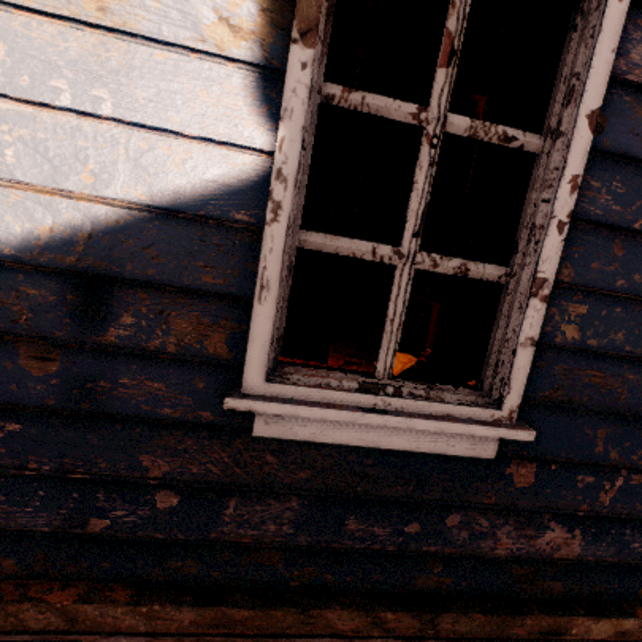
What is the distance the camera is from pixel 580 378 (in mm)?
1766

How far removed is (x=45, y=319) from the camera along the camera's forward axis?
151 cm

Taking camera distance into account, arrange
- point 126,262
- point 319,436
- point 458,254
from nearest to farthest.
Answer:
point 126,262
point 319,436
point 458,254

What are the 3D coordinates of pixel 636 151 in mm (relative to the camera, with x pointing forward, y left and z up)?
(1613, -1023, 544)

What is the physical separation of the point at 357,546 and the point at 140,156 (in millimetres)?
1453

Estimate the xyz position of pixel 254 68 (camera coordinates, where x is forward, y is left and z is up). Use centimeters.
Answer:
(145, 18, 69)

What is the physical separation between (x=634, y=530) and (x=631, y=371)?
2.26 ft

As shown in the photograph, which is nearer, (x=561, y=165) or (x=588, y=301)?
(x=561, y=165)

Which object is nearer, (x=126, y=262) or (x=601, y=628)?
(x=126, y=262)

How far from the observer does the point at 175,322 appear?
1.56m

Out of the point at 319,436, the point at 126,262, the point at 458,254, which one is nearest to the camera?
the point at 126,262

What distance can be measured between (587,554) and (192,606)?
4.96 ft

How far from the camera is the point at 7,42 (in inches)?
54.2

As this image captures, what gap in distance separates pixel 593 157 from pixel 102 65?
1477 millimetres

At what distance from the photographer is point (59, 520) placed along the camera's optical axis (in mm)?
1640

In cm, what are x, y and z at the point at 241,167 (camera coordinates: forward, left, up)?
(150, 22, 44)

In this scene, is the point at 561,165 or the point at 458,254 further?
the point at 458,254

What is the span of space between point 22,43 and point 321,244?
3.03 ft

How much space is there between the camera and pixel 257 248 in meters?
1.55

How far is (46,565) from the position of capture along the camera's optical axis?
167 centimetres

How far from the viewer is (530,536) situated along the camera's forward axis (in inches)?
74.0

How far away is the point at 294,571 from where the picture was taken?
1.79 metres

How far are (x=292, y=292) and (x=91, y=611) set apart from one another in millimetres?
1211
